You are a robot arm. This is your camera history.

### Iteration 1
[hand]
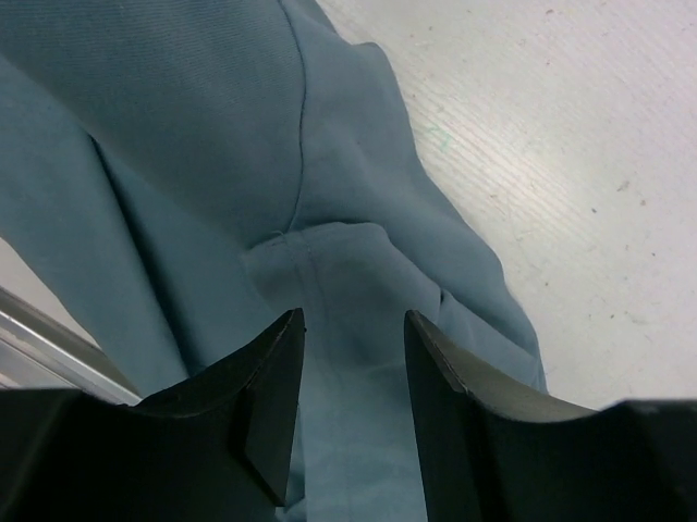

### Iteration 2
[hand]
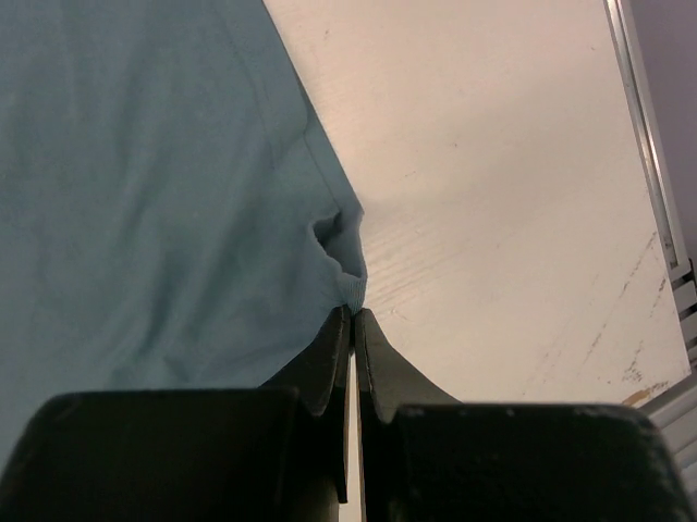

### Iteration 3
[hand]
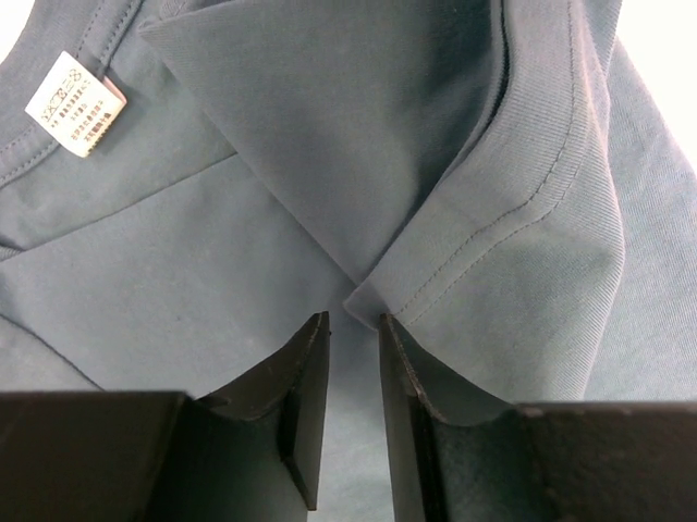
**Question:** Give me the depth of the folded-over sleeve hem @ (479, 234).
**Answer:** The camera is separated from the folded-over sleeve hem @ (479, 234) by 138mm.

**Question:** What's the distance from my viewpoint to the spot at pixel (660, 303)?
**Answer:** Looking through the camera, the spot at pixel (660, 303) is about 156mm away.

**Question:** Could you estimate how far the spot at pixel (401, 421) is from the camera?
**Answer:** The spot at pixel (401, 421) sits 92mm from the camera.

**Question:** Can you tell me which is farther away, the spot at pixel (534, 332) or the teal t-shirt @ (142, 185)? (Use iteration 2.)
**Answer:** Between the teal t-shirt @ (142, 185) and the spot at pixel (534, 332), the one that lies farther from the camera is the spot at pixel (534, 332).

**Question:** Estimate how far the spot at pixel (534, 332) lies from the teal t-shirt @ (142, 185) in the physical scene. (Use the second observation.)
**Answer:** In the real scene, the teal t-shirt @ (142, 185) and the spot at pixel (534, 332) are separated by 261mm, point to point.

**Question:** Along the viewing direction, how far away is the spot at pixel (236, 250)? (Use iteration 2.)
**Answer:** The estimated depth of the spot at pixel (236, 250) from the camera is 235mm.

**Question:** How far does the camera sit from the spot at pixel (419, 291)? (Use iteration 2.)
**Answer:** The distance from the camera to the spot at pixel (419, 291) is 269mm.

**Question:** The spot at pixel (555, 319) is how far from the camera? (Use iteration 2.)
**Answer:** The distance from the camera to the spot at pixel (555, 319) comes out to 300mm.

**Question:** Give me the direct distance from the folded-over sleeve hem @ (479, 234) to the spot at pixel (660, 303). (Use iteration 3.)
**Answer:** The direct distance between the folded-over sleeve hem @ (479, 234) and the spot at pixel (660, 303) works out to 78mm.

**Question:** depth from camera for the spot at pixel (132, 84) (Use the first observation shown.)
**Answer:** The camera depth at the spot at pixel (132, 84) is 115mm.

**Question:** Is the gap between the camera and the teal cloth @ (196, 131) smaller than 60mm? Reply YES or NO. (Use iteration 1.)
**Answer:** NO

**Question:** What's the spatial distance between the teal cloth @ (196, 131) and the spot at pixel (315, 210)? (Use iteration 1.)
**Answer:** Going straight from the teal cloth @ (196, 131) to the spot at pixel (315, 210) covers 48mm.

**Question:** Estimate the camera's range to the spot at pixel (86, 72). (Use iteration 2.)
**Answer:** Along the camera's viewing axis, the spot at pixel (86, 72) is 207mm out.

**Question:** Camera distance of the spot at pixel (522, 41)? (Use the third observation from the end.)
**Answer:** Seen from the camera, the spot at pixel (522, 41) lies at a depth of 219mm.

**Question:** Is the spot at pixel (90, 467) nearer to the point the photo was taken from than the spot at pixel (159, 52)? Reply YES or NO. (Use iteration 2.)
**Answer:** YES

